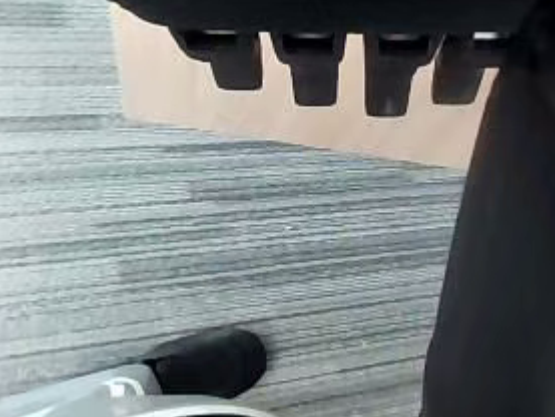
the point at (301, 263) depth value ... 24.8 in
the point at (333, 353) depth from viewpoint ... 24.3 in
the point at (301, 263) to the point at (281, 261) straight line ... 0.8 in
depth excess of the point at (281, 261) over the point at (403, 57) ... 20.6 in
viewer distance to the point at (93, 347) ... 23.1 in
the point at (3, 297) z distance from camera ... 23.1 in
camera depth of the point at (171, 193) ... 24.7 in
